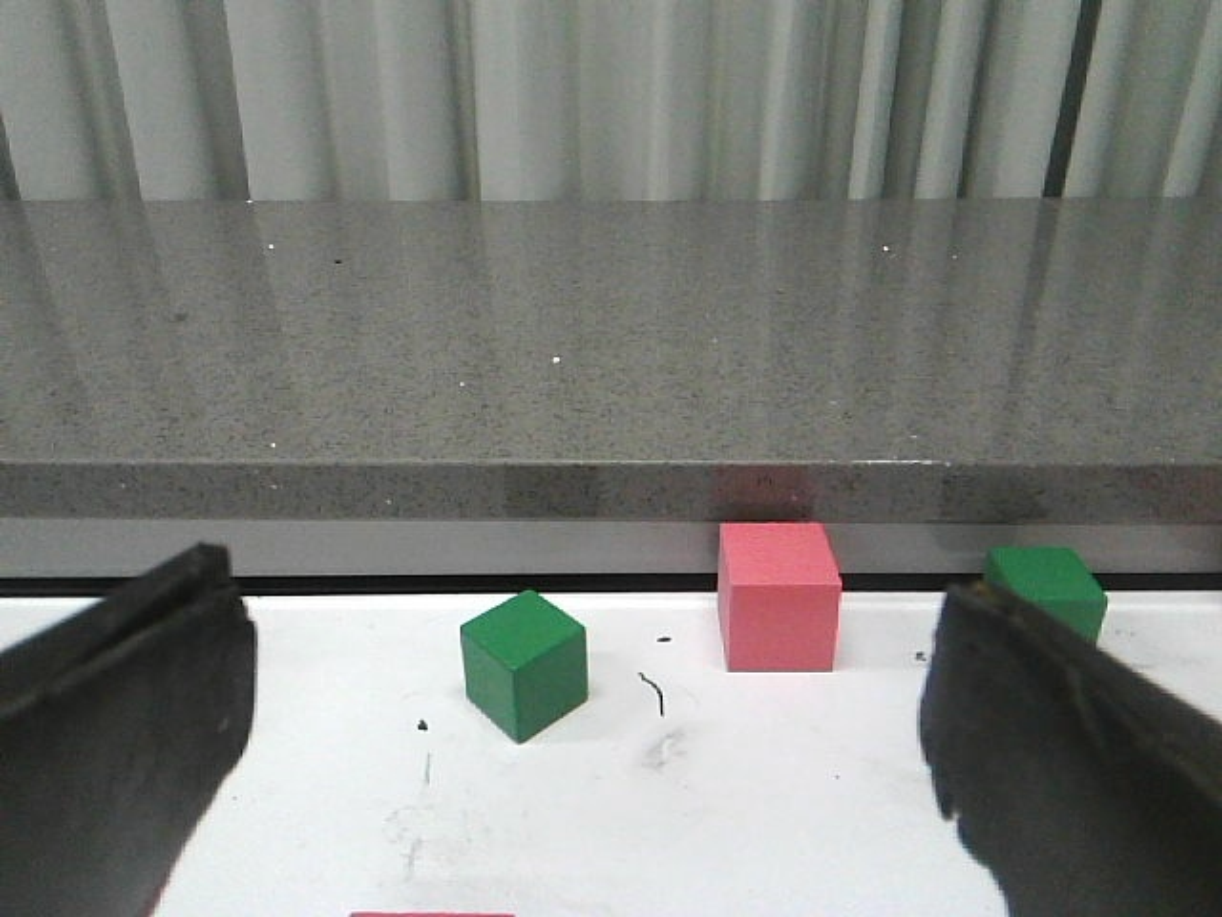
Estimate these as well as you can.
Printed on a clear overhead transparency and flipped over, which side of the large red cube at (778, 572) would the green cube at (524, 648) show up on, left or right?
right
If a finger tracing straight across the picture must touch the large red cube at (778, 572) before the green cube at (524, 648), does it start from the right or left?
right
